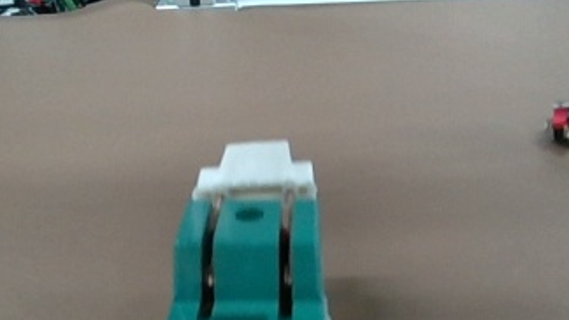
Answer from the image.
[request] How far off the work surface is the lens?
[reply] It's 14.1 centimetres up.
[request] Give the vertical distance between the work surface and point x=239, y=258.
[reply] Its height is 4.4 centimetres.
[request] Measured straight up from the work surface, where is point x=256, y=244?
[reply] Its height is 4.7 centimetres.
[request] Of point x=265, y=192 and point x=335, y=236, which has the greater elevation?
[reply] It's point x=265, y=192.
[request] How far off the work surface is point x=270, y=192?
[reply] Its height is 4.7 centimetres.
